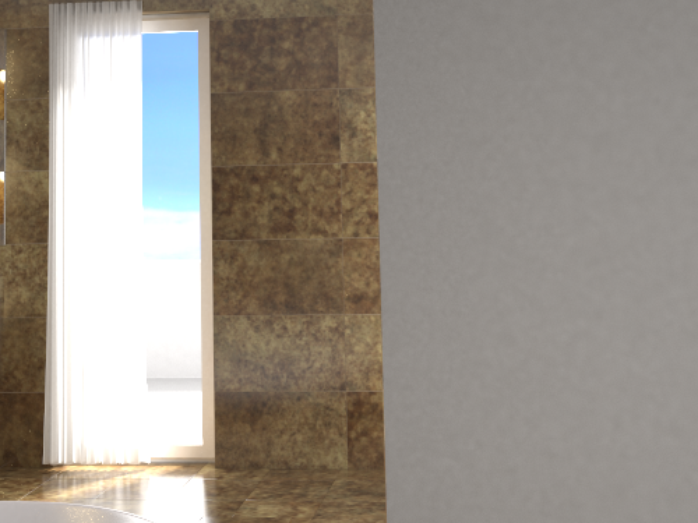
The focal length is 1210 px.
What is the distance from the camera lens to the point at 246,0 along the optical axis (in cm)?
579

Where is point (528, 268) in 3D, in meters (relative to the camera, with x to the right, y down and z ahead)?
(0.28, 0.01, 1.91)

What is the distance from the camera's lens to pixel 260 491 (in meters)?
5.57

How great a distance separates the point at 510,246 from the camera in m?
1.91

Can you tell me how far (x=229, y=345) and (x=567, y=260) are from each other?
4.16 meters

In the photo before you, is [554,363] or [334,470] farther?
[334,470]

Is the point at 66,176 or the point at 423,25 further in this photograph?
the point at 66,176

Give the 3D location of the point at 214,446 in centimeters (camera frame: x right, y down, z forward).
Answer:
(-65, 87, 610)

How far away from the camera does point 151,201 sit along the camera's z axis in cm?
2080

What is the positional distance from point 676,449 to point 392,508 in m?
0.44

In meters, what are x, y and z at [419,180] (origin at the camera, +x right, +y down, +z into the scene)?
(0.11, -0.13, 1.93)

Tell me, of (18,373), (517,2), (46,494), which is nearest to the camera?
(517,2)

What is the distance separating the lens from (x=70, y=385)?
19.7 feet

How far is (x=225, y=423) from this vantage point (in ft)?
19.6

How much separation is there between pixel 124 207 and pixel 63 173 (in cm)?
36

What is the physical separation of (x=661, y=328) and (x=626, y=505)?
0.27m

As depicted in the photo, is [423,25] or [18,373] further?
[18,373]

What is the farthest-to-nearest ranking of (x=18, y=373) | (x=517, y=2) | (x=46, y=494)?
(x=18, y=373) → (x=46, y=494) → (x=517, y=2)

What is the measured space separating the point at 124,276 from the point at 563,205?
4296 millimetres

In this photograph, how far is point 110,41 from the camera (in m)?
5.87

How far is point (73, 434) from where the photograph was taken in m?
6.06

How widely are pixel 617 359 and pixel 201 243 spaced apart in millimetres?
4285

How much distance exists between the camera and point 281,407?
593cm
